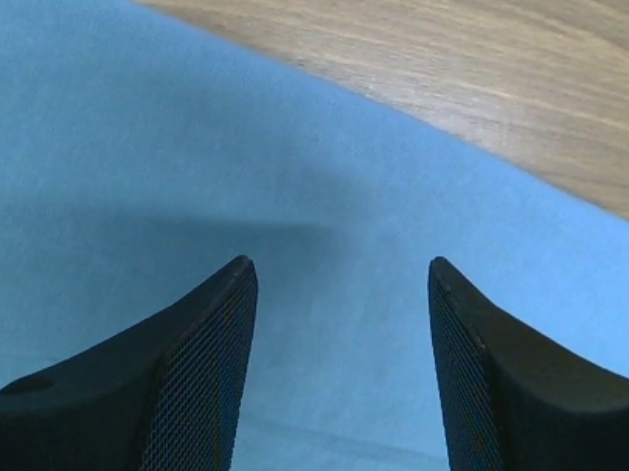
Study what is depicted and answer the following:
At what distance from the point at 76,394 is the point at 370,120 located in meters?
0.121

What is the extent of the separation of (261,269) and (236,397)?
50mm

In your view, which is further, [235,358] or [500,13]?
[500,13]

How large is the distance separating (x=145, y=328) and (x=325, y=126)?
3.41 inches

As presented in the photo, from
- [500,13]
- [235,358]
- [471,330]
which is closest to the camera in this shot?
[471,330]

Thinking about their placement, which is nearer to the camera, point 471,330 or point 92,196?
point 471,330

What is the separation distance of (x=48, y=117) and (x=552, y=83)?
149 millimetres

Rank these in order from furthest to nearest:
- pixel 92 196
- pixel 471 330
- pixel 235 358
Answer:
pixel 92 196
pixel 235 358
pixel 471 330

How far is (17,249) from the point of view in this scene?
15.3cm

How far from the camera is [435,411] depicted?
0.664ft

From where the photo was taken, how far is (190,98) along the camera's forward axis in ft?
0.514

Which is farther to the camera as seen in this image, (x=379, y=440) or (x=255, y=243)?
(x=379, y=440)

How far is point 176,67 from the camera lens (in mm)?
154

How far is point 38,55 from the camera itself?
14.4cm

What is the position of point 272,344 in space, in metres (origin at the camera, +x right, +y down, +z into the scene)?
(-0.012, 0.031, 0.179)

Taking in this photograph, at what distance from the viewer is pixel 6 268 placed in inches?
6.03

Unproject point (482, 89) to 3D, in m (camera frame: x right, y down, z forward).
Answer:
(0.052, -0.045, 0.183)

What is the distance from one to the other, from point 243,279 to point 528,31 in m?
0.122

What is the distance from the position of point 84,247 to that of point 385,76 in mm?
93

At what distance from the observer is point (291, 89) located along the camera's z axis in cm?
16.4

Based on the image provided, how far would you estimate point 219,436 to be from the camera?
0.115 m

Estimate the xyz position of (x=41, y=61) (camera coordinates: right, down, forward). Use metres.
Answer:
(-0.064, -0.041, 0.145)

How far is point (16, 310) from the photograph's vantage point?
156mm
